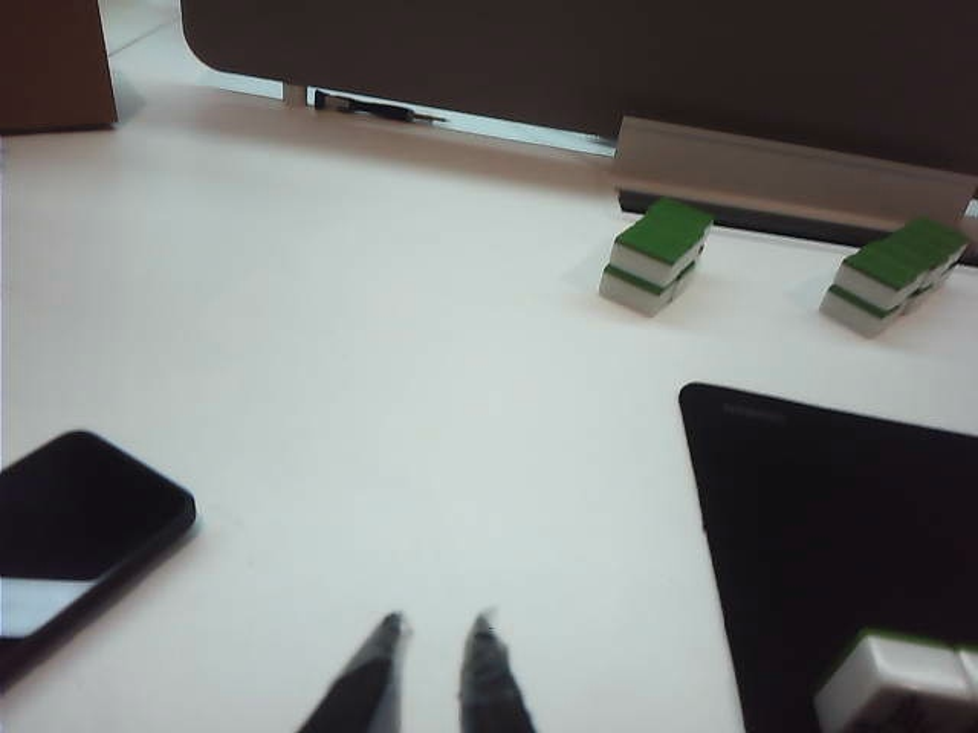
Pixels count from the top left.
The approach-axis offset between the TCP and the black phone located at x=77, y=535 is five inches.
Lining my fingers up with the black phone located at x=77, y=535 takes a sideways move of six inches left.
